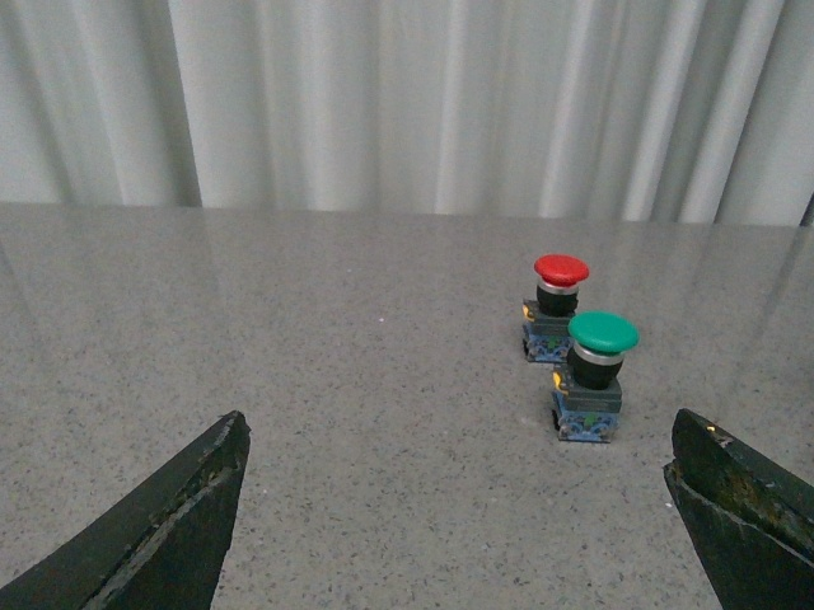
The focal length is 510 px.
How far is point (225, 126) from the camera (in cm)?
64.2
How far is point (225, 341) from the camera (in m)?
0.393
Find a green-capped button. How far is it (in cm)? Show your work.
Position in the image: (600, 331)
Opposite edges: (570, 332), (637, 332)
Size in pixels = 637 − 570 = 67 px
True size ≈ 3.5 cm
Depth = focal length × true size / size in pixels = 510 × 3.5 / 67 = 26.6 cm
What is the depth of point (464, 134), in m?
0.633
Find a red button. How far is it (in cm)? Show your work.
Position in the image: (561, 270)
Opposite edges: (536, 270), (588, 270)
Size in pixels = 588 − 536 = 52 px
True size ≈ 3.5 cm
Depth = focal length × true size / size in pixels = 510 × 3.5 / 52 = 34.3 cm
